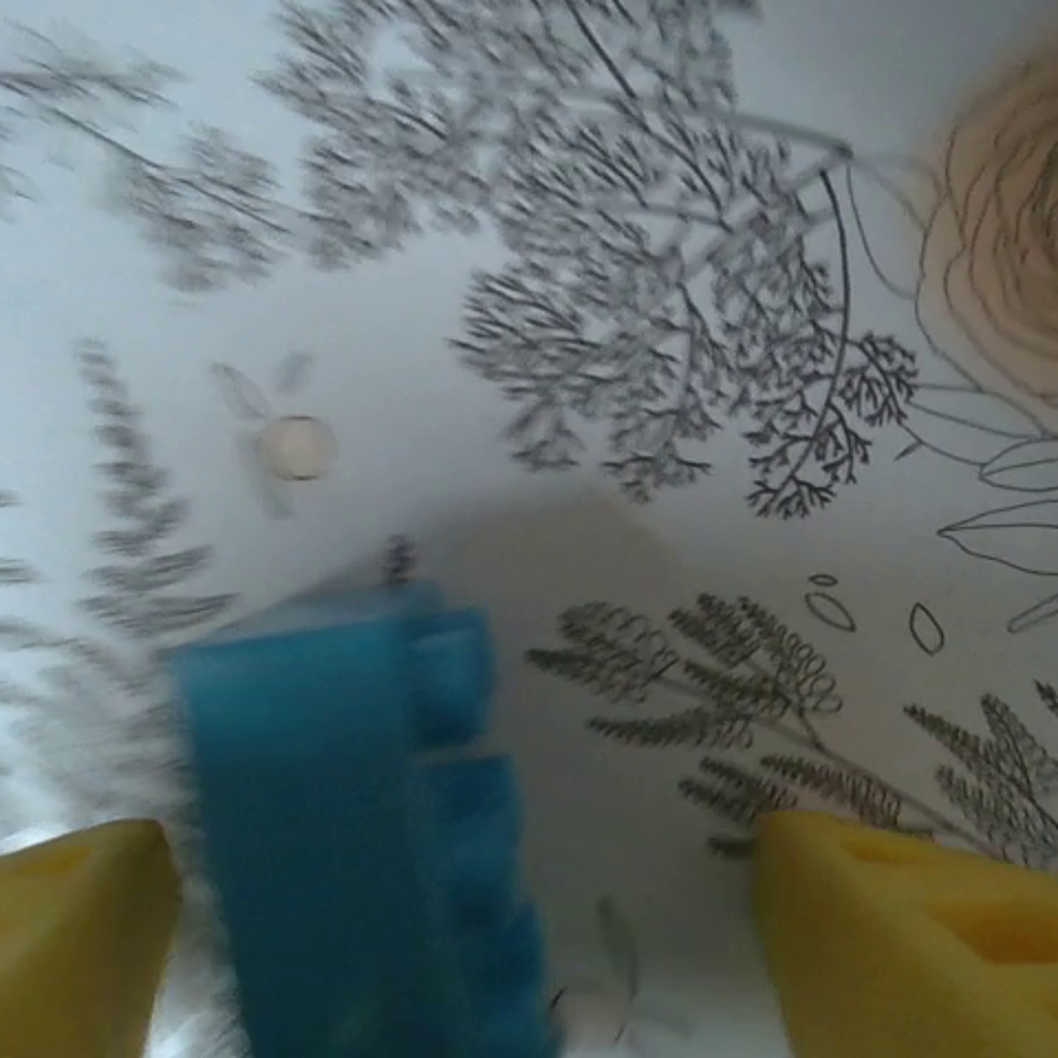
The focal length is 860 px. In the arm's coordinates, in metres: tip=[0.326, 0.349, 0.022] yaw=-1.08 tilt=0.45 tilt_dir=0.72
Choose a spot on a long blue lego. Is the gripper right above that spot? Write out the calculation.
Long blue lego: at (362, 860)
Spot straight below the gripper: (464, 856)
Offset right in the image ~ -0.006 m
Offset up in the image ~ 0.009 m
Image right, in the arm's axes = (cos(yaw), sin(yaw)) = (cos(-1.08), sin(-1.08)) = (0.471, -0.882)
Image up, in the arm's axes = (-sin(yaw), cos(yaw)) = (0.882, 0.471)
Move = offset right * image right + offset up * image up = -0.006 * (0.471, -0.882) + 0.009 * (0.882, 0.471) = (0.005, 0.010) m
Goal = tip + move = (0.326, 0.349) + (0.005, 0.010) = (0.331, 0.359) m
Distance to move = sqrt(0.005**2 + 0.010**2) = 0.011 m
Lined up (within 0.02 m)? 0.011 < 0.02, so yes
